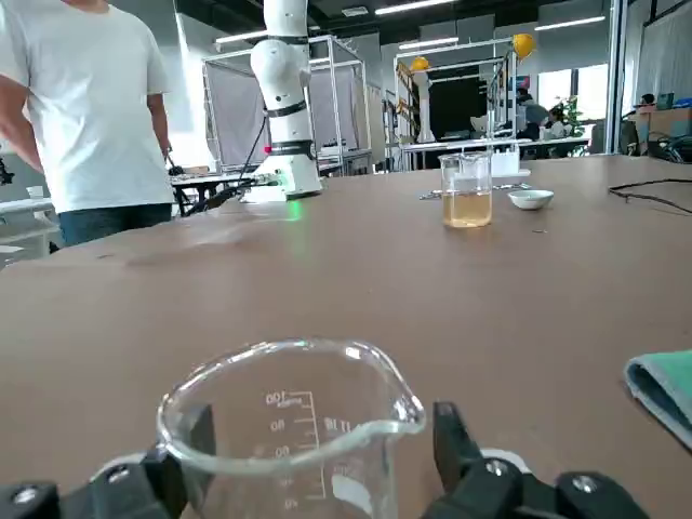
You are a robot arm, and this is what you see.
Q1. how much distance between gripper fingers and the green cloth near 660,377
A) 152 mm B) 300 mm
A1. A)

